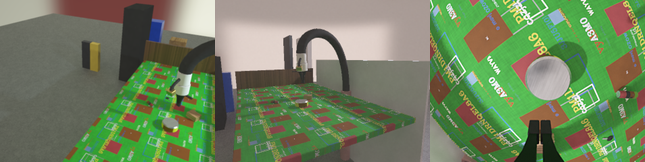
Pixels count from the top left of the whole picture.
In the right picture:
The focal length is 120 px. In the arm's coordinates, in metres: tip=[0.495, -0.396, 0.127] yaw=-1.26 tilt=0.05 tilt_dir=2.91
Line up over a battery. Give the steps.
Battery: pixel (626, 94)
Going straight down, the gripper lands at: (542, 84)
Gap right in the picture ≈ 0.204 m
Gap up in the picture ≈ -0.031 m
Picture right, in the arm's axes = (cos(yaw), sin(yaw)) = (cos(-1.26), sin(-1.26)) = (0.306, -0.952)
Picture up, in the arm's axes = (-sin(yaw), cos(yaw)) = (0.952, 0.306)
Move = gap right * picture right + gap up * picture up = 0.204 * (0.306, -0.952) + (-0.031) * (0.952, 0.306) = (0.033, -0.204) m
Target = tip + move = (0.495, -0.396) + (0.033, -0.204) = (0.528, -0.600) m
Length of the move = sqrt(0.033^2 + (-0.204)^2) = 0.207 m
Already lined up (within 0.02 m)? 0.207 >= 0.02, so no
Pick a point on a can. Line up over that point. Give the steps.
Can: pixel (548, 78)
Going straight down, the gripper lands at: (542, 84)
Gap right in the picture ≈ 0.012 m
Gap up in the picture ≈ 0.013 m
Picture right, in the arm's axes = (cos(yaw), sin(yaw)) = (cos(-1.26), sin(-1.26)) = (0.306, -0.952)
Picture up, in the arm's axes = (-sin(yaw), cos(yaw)) = (0.952, 0.306)
Move = gap right * picture right + gap up * picture up = 0.012 * (0.306, -0.952) + 0.013 * (0.952, 0.306) = (0.016, -0.007) m
Target = tip + move = (0.495, -0.396) + (0.016, -0.007) = (0.511, -0.403) m
Length of the move = sqrt(0.016^2 + (-0.007)^2) = 0.017 m
Already lined up (within 0.02 m)? 0.017 < 0.02, so yes
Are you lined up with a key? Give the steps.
Key: pixel (608, 138)
Going straight down, the gripper lands at: (542, 84)
Gap right in the picture ≈ 0.204 m
Gap up in the picture ≈ -0.184 m
Picture right, in the arm's axes = (cos(yaw), sin(yaw)) = (cos(-1.26), sin(-1.26)) = (0.306, -0.952)
Picture up, in the arm's axes = (-sin(yaw), cos(yaw)) = (0.952, 0.306)
Move = gap right * picture right + gap up * picture up = 0.204 * (0.306, -0.952) + (-0.184) * (0.952, 0.306) = (-0.113, -0.251) m
Target = tip + move = (0.495, -0.396) + (-0.113, -0.251) = (0.382, -0.647) m
Length of the move = sqrt((-0.113)^2 + (-0.251)^2) = 0.275 m
Lined up (within 0.02 m)? 0.275 >= 0.02, so no
